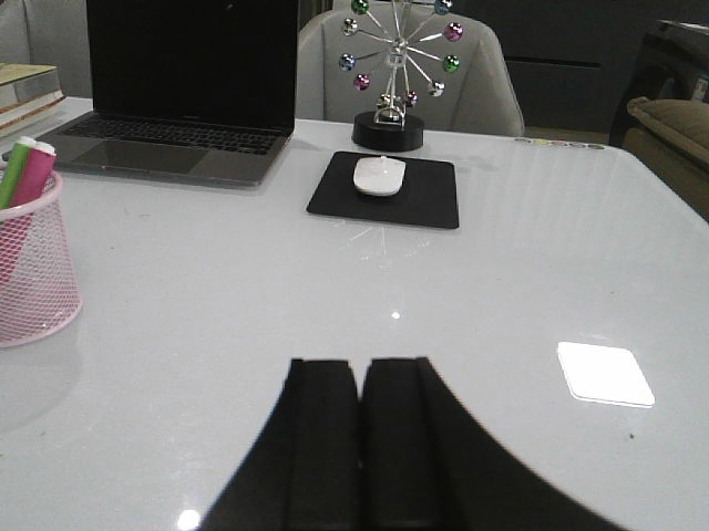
Please give distance of the point at (707, 90) from the point at (419, 510). Use centimeters. Digits only. 190.0
the point at (707, 90) or the point at (583, 298) nearer to camera point at (583, 298)
Is the point at (281, 240) further back in the scene than the point at (419, 510)? Yes
Can you tell me whether the point at (657, 170) or the point at (50, 238) is closer to the camera? point at (50, 238)
